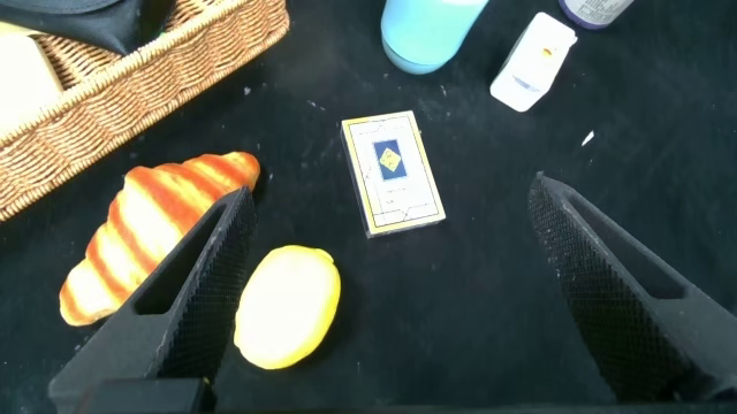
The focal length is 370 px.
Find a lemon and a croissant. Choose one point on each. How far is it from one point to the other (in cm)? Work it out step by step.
Lemon: at (288, 306), depth ≈ 21.8 cm
Croissant: at (167, 194), depth ≈ 23.3 cm
Difference in the image plane ≈ 10.3 cm
Depth difference = 23.3 − 21.8 = 1.5 cm
Distance = √(difference in the image plane² + depth difference²) = √(10.3² + 1.5²) = 10.4 cm
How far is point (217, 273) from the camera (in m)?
0.089
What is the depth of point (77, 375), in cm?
6.1
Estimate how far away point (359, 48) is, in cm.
34.9
